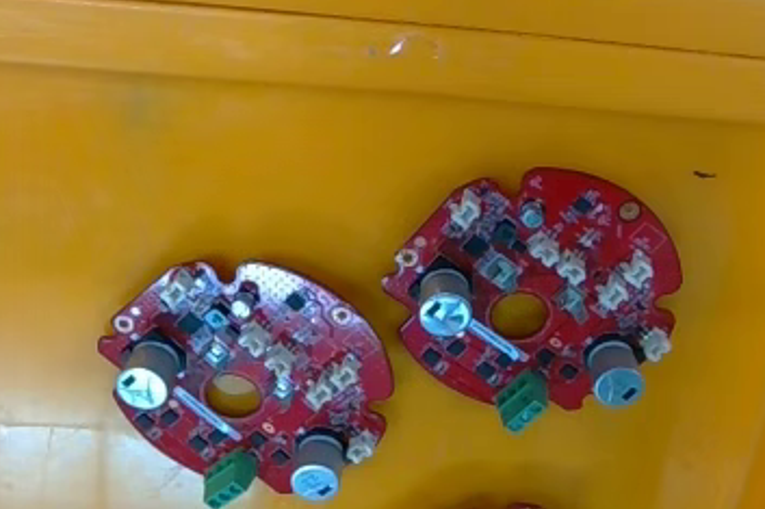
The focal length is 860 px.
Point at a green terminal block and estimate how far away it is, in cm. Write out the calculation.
Location: (230, 477)
Edges: (205, 498), (254, 458)
Size in the image = sqrt((254 - 205)^2 + (498 - 458)^2) = 63 px
Physical size: about 2.0 cm
Depth = focal length * physical size / size in the image = 860 * 2.0 / 63 = 27.3 cm
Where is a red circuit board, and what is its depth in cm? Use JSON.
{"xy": [284, 338], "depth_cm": 26.9}
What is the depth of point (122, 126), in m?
0.249
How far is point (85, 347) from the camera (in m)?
0.277
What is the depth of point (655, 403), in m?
0.307
